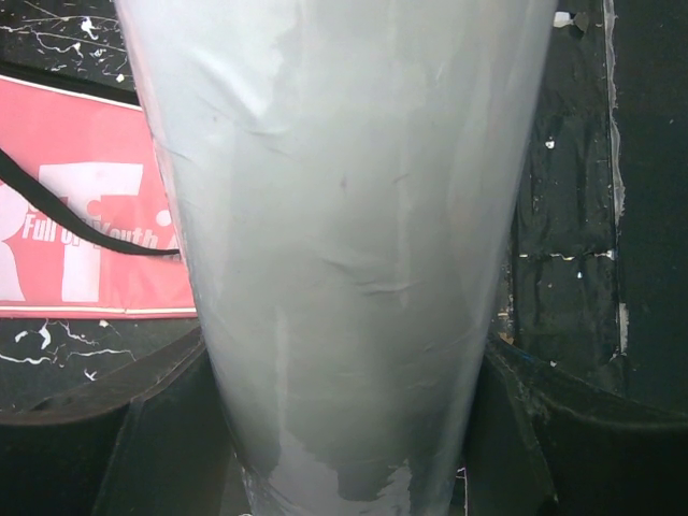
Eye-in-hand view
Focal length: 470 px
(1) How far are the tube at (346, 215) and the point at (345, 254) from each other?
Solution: 0.006 meters.
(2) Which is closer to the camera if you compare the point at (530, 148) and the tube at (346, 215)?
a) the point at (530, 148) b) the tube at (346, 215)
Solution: b
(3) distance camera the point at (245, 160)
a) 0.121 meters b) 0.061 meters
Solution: b
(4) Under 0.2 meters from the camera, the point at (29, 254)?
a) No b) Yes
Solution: a
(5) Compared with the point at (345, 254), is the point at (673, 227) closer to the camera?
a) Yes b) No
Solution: b
